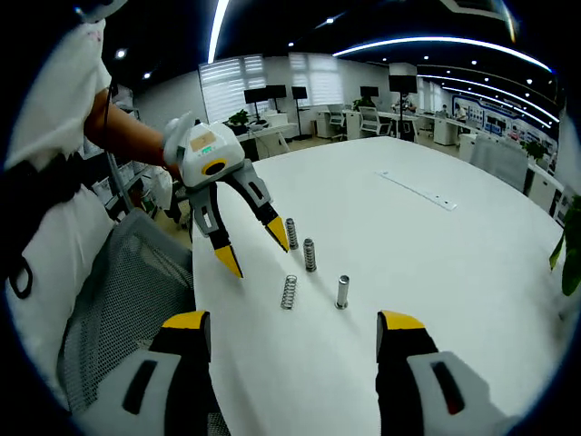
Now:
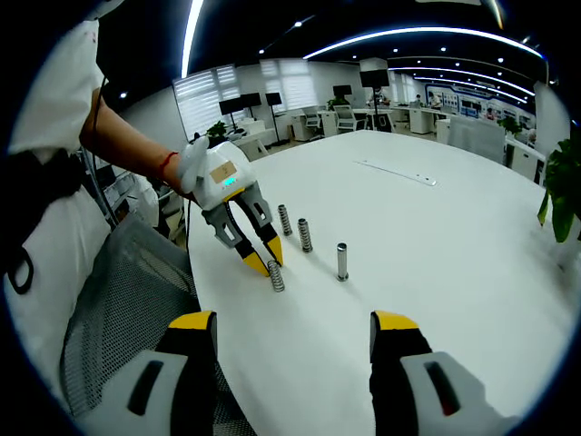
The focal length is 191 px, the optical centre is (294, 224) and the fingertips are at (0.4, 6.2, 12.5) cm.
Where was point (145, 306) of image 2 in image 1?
[142, 304]
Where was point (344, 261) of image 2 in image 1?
[345, 292]
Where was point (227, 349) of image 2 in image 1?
[222, 363]
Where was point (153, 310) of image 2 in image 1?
[150, 308]
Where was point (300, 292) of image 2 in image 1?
[298, 312]
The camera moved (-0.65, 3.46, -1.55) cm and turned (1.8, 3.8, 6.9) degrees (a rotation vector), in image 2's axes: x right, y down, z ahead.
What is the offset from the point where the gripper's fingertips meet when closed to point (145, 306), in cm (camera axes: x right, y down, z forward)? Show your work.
Same point in image 1: (142, 304)
Lens distortion: too large to triangulate
Estimated depth ≈ 20.5 cm
Right of the camera ≈ -22.6 cm
Down from the camera ≈ 12.4 cm
Offset = (right, down, depth) - fingertips = (-22.6, 12.4, 20.5) - (0.4, 6.2, 12.5) = (-23.0, 6.2, 8.0) cm
Between the fingers? no
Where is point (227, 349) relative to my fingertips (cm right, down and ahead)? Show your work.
Same point in image 1: (222, 363)
Lens distortion: too large to triangulate
Estimated depth ≈ 18.9 cm
Right of the camera ≈ -8.2 cm
Down from the camera ≈ 15.3 cm
Offset = (right, down, depth) - fingertips = (-8.2, 15.3, 18.9) - (0.4, 6.2, 12.5) = (-8.6, 9.1, 6.4) cm
Between the fingers? no
